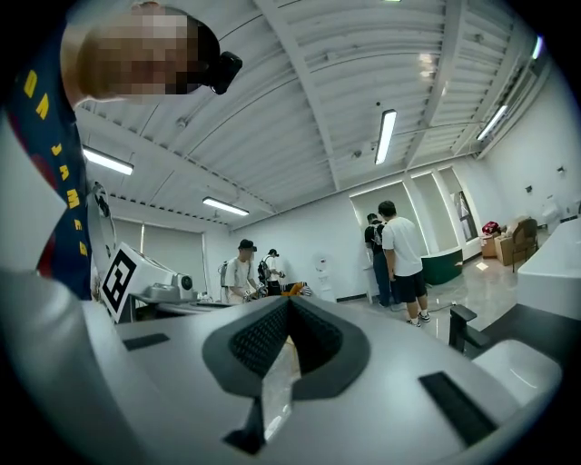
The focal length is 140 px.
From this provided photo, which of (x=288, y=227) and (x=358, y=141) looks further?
(x=288, y=227)

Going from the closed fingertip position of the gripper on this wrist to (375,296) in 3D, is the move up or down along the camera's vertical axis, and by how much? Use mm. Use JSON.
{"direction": "down", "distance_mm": 1424}

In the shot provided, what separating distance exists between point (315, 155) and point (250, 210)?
2409 millimetres

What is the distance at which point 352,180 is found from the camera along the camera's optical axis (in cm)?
320.3

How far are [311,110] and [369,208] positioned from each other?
8.665 ft

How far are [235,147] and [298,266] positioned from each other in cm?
299.4

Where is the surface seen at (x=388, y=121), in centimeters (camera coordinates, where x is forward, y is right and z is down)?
(124.7, 124.8, -138.3)

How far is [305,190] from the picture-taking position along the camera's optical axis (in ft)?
11.174

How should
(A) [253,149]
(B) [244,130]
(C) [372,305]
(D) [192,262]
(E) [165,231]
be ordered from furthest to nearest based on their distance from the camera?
(D) [192,262]
(E) [165,231]
(C) [372,305]
(A) [253,149]
(B) [244,130]

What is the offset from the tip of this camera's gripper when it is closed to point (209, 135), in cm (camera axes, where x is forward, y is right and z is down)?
(131.2, -104.8, -127.2)

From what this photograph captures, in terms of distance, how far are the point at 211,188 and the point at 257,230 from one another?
2.023 meters

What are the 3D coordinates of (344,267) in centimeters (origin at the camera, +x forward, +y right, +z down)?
(310.8, 130.6, 92.0)

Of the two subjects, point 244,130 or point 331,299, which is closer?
point 244,130

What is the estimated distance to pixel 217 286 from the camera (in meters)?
3.725

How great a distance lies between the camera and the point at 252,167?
2.246 meters

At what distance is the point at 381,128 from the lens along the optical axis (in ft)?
4.582

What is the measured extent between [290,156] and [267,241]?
251.4 cm

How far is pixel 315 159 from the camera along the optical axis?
2.346 m

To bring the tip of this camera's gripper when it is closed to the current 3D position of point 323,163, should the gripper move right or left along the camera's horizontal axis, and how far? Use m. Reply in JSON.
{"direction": "right", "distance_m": 0.653}

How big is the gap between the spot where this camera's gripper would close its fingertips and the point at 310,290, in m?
3.544

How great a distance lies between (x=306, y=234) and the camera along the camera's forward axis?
141.41 inches

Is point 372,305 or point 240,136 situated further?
point 372,305

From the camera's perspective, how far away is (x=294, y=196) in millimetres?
3646

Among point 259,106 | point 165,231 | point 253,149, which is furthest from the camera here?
point 165,231

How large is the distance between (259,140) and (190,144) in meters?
0.970

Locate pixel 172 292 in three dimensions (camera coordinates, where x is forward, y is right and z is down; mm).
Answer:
(111, -125, 68)

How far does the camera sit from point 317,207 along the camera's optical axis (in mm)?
3601
